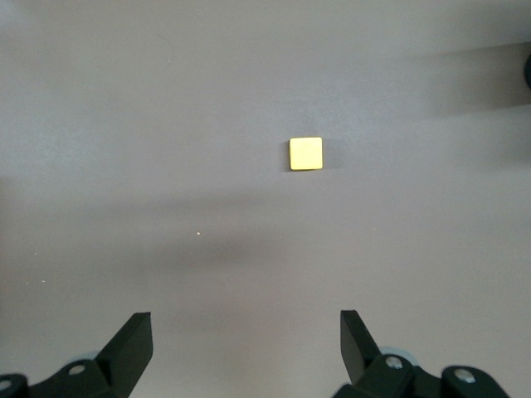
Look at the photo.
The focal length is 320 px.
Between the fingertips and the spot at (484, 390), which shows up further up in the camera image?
The fingertips
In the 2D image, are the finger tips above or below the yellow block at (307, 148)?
Below
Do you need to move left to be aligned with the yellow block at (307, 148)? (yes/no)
No
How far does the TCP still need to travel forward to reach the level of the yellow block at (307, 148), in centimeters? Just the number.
35.2
